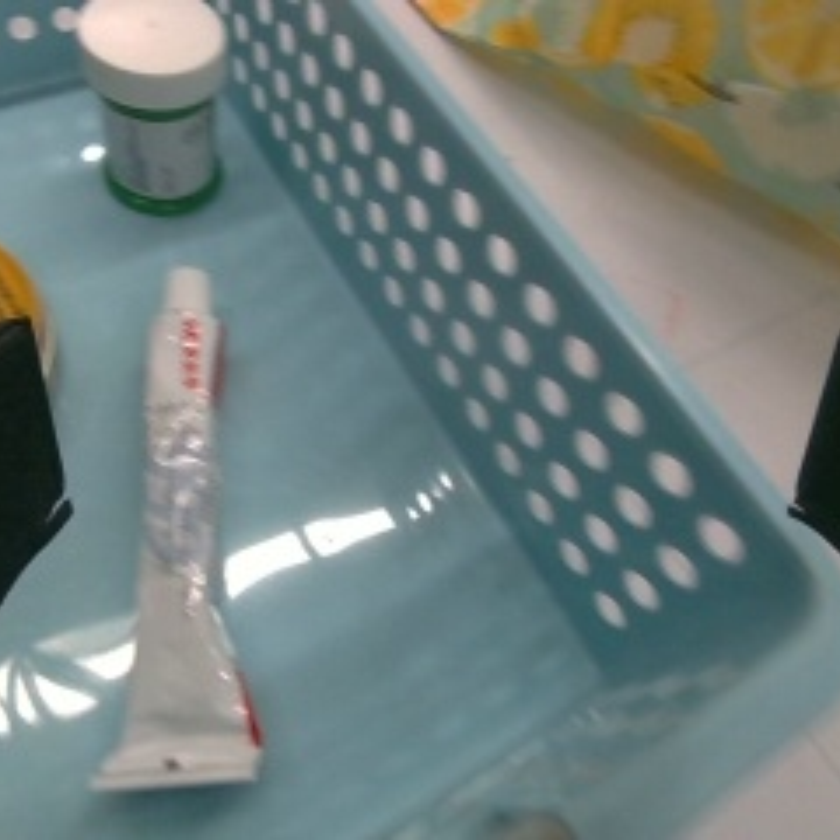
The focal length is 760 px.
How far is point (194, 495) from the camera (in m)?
0.182
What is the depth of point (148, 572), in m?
0.175
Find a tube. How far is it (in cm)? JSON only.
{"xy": [190, 743], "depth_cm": 16.4}
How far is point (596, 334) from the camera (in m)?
0.152
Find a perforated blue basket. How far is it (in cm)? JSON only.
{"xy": [540, 617], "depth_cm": 19.9}
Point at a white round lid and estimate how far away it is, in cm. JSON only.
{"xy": [152, 43], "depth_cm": 20.7}
